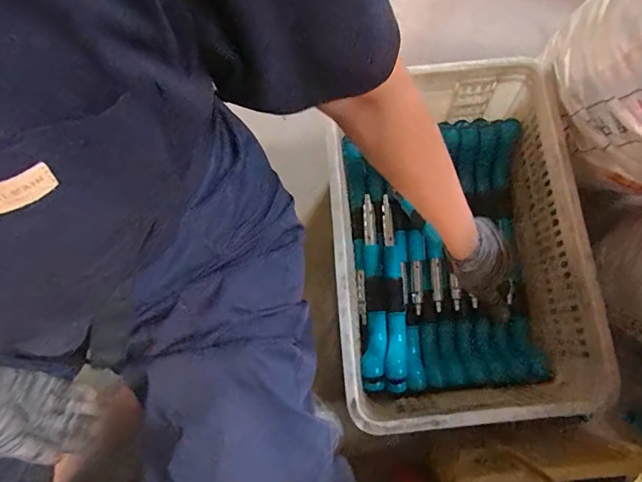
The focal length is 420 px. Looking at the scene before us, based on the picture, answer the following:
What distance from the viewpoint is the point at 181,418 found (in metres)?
0.39

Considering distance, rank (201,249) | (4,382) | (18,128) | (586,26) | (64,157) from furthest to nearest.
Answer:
(586,26) → (4,382) → (201,249) → (64,157) → (18,128)

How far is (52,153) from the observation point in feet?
0.64

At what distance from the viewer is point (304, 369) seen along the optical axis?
0.44 metres

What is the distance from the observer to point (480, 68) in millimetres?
648

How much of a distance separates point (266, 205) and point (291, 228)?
46 millimetres

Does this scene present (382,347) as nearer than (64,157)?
No

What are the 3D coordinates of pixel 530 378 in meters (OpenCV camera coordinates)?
(0.355, 0.231, 0.681)

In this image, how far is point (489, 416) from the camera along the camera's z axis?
1.725 feet

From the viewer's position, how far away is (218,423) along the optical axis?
380 mm

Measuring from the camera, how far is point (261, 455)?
14.67 inches

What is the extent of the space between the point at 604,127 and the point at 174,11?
55.3cm

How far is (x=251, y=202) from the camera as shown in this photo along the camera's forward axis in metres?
0.44

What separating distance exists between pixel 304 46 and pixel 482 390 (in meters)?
0.63

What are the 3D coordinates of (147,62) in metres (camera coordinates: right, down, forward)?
(-0.076, -0.080, 0.195)

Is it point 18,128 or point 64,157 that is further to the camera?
point 64,157

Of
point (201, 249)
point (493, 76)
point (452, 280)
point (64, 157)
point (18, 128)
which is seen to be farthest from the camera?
point (452, 280)

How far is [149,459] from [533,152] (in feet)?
2.26

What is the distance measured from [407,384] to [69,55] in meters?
0.67

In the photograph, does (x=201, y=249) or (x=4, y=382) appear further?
(x=4, y=382)

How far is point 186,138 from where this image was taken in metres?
0.24

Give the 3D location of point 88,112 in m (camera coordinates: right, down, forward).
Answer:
(-0.097, -0.055, 0.192)

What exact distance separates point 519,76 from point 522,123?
3.56 inches
